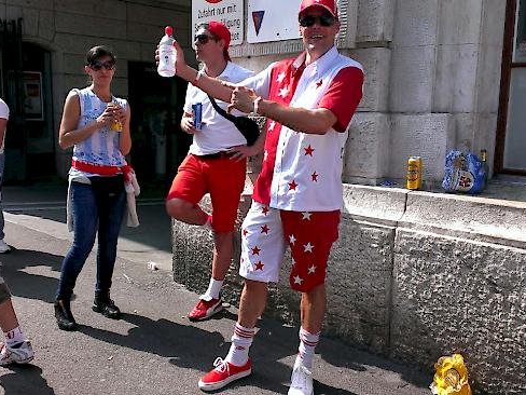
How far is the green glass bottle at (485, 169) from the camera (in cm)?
354.1
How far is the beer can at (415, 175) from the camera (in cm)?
355.1
